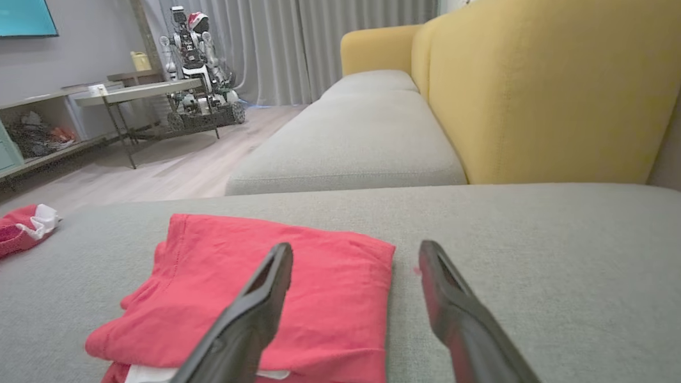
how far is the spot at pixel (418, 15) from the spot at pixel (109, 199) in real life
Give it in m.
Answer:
About 3.20 m.
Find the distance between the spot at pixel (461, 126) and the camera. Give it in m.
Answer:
About 0.76 m.
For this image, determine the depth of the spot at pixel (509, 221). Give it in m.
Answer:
About 0.37 m.
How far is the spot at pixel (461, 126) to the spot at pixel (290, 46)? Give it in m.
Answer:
About 3.25 m.
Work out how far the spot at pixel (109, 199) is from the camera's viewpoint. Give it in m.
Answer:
About 1.64 m.
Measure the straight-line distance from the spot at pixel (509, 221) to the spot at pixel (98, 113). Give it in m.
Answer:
About 2.80 m.
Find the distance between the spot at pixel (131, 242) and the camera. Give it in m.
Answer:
About 0.42 m.
